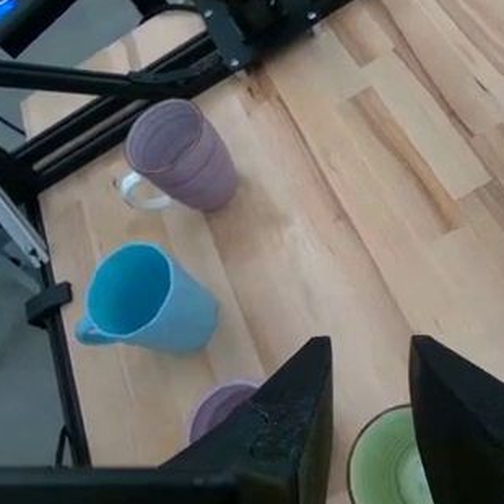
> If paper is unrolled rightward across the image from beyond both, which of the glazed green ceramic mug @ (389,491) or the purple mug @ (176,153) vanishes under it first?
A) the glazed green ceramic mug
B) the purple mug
B
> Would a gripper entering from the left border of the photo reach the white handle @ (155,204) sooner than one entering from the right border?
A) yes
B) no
A
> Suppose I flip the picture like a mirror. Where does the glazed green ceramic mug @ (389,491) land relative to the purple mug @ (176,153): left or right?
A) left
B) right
A
